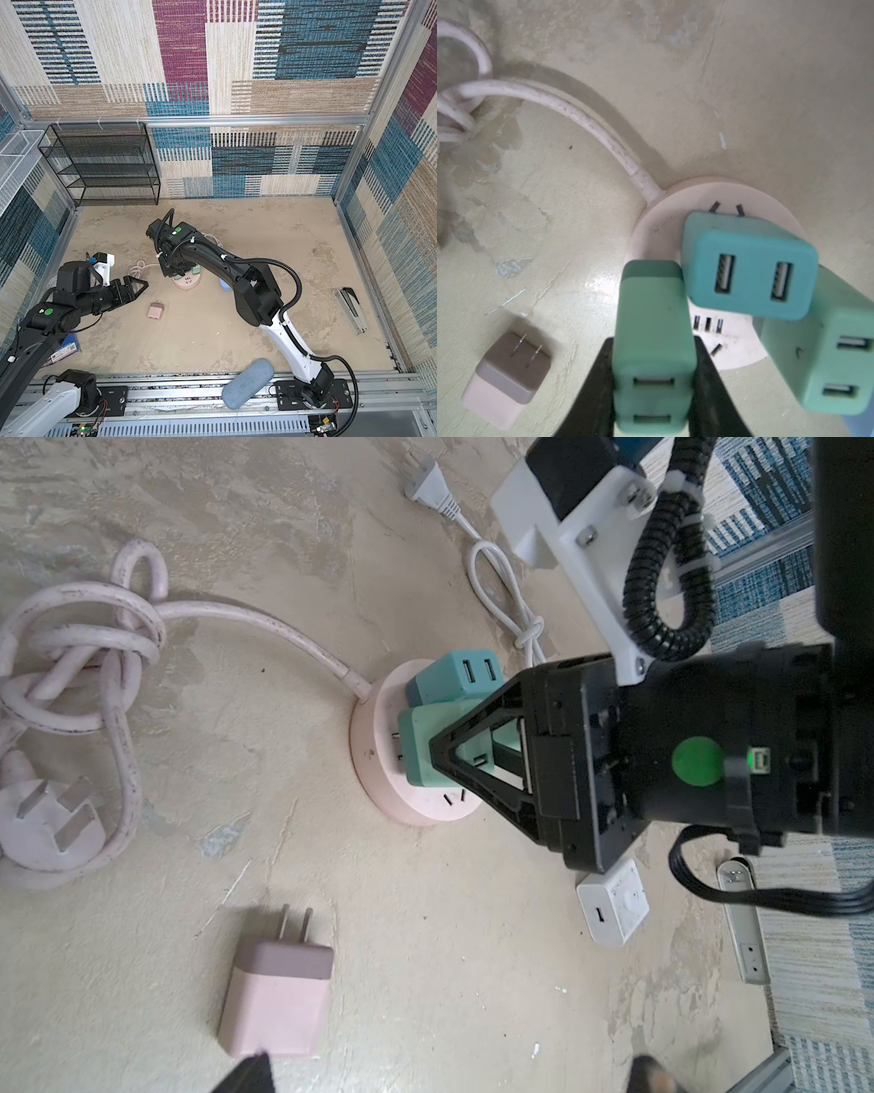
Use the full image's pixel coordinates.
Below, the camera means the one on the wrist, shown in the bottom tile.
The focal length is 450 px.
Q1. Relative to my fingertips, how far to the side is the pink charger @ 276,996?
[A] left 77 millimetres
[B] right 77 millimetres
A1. A

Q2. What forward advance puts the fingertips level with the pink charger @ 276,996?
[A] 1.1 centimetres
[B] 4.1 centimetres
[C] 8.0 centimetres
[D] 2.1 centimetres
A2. C

